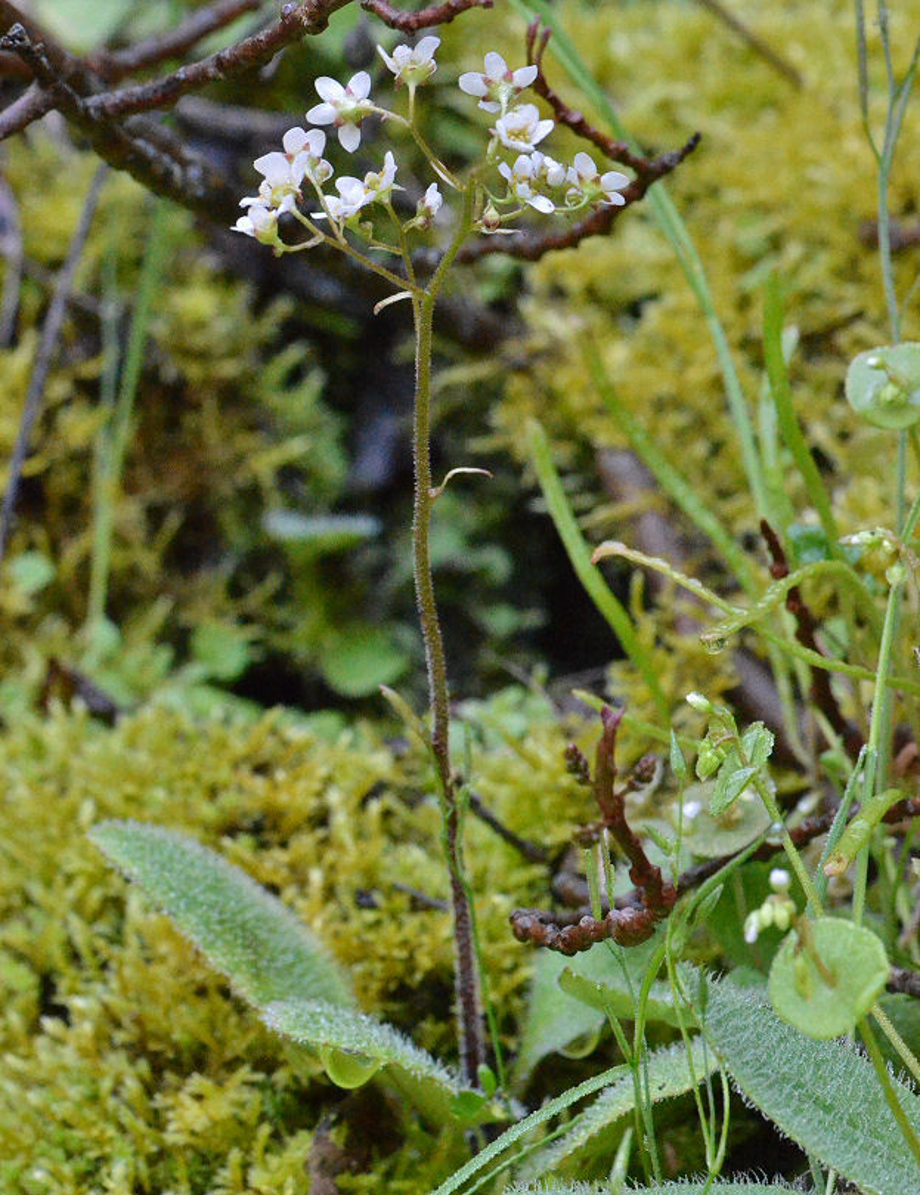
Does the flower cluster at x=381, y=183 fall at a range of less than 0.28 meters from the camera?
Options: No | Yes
Yes
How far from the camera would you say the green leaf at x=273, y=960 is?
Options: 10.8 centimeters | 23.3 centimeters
23.3 centimeters
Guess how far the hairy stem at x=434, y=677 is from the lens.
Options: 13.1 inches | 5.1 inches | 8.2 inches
8.2 inches
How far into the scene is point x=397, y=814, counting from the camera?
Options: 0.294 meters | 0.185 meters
0.294 meters
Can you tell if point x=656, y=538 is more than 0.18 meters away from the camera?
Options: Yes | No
Yes
